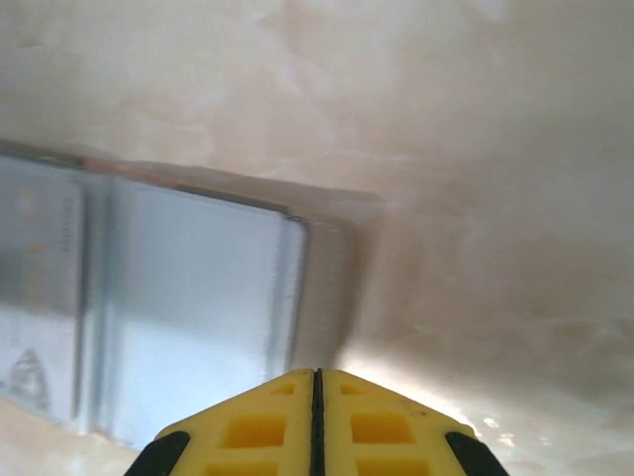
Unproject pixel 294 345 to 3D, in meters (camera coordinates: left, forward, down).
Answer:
(0.007, 0.120, 0.032)

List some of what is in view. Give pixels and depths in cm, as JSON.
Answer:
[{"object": "card holder", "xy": [188, 297], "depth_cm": 12.4}]

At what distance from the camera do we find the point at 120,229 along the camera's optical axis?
0.130 metres

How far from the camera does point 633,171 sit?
0.087 metres

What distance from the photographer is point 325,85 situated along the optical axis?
0.106 meters

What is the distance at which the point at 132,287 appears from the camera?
0.130 m

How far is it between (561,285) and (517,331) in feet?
0.051

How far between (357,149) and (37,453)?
18.7cm

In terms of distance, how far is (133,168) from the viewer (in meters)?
0.131

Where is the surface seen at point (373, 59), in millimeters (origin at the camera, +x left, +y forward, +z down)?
(-15, 102, -48)

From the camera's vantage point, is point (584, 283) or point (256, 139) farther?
point (256, 139)

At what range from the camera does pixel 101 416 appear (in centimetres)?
14.5

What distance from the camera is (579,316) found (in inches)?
3.70

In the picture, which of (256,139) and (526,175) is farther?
(256,139)

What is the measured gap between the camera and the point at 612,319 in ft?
0.301

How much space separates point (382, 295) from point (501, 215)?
0.122 feet

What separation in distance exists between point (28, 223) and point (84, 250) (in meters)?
0.027

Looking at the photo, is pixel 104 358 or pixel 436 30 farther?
pixel 104 358
